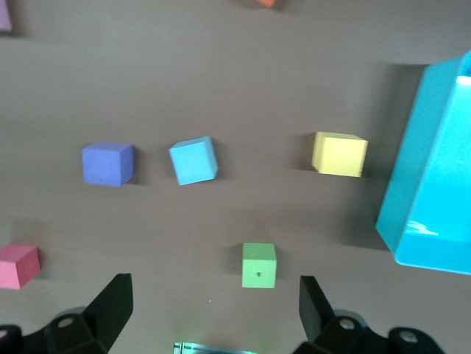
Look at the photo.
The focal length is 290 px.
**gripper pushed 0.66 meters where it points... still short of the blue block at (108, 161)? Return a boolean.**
false

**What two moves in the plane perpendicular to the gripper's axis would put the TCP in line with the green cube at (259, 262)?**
0.054 meters right and 0.131 meters down

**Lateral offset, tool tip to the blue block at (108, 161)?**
0.196 meters left

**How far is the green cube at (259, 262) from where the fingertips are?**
0.364 meters

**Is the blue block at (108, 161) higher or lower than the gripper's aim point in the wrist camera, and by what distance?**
0.051 meters up

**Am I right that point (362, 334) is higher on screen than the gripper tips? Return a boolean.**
false

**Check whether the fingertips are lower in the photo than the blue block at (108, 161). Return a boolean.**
true

